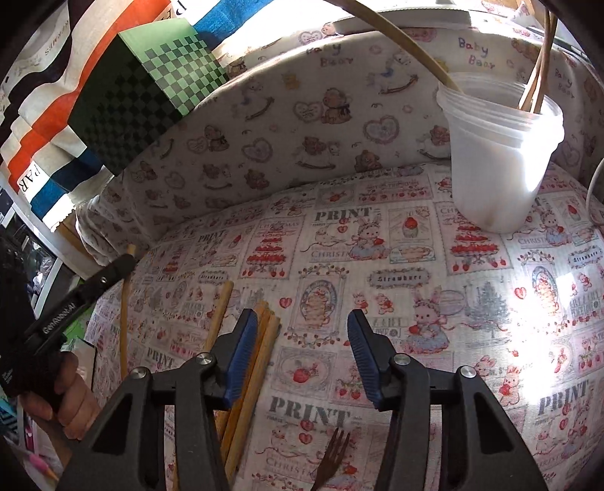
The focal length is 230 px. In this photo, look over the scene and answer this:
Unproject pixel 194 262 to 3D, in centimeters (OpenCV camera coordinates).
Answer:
(-13.2, 1.0, 26.4)

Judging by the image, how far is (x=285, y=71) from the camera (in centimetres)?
15.3

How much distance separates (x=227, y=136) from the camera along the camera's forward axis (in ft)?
0.706

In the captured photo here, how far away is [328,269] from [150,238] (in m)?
0.381

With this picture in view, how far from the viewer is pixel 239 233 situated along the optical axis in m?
0.255

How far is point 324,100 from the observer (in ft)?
0.572

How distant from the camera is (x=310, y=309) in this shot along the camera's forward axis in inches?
6.51

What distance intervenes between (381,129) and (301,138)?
0.263 feet

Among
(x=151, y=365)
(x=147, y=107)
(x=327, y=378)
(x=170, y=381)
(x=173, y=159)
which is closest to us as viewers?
(x=170, y=381)

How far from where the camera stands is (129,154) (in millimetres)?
212

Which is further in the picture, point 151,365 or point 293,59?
point 151,365

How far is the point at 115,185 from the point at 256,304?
34.2cm

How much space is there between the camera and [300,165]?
0.790 feet

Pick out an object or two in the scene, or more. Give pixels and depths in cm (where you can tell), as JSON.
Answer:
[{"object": "green checkered box", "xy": [151, 98], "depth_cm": 15.2}, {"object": "padded teddy-bear backrest", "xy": [302, 113], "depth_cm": 18.8}, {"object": "dark fork", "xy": [332, 457]}, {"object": "chopstick", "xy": [124, 321]}, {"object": "translucent cup", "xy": [498, 151]}]

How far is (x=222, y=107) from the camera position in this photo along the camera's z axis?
187mm

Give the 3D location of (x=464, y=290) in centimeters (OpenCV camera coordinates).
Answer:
(10.7, 2.3, 12.4)

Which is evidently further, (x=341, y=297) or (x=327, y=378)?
(x=341, y=297)

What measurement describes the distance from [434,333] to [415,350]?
0.016 metres
